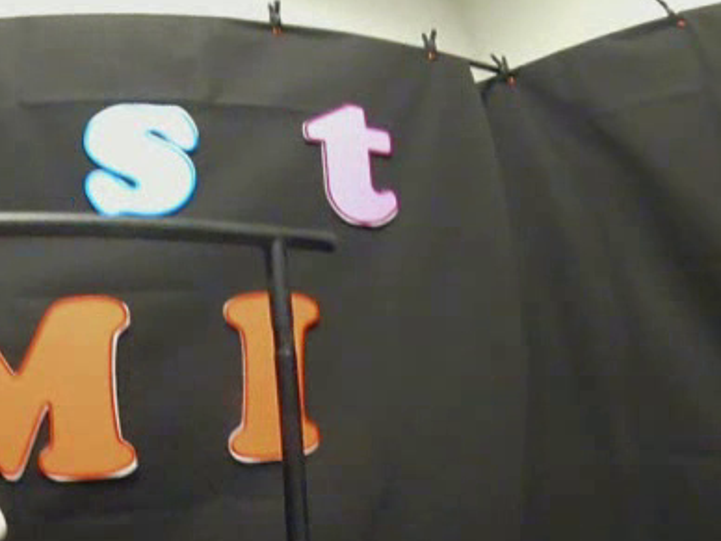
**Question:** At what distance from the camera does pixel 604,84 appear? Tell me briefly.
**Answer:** Depth: 140.1 centimeters.

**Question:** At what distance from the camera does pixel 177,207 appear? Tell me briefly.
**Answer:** Depth: 106.8 centimeters.

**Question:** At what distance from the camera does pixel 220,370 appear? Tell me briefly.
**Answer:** Depth: 100.9 centimeters.

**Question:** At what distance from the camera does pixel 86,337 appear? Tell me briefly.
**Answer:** Depth: 90.3 centimeters.

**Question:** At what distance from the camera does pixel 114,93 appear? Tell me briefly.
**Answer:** Depth: 108.4 centimeters.

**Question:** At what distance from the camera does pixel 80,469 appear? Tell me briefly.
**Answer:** Depth: 84.2 centimeters.

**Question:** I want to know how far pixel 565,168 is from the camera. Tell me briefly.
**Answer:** It's 148.0 centimeters away.

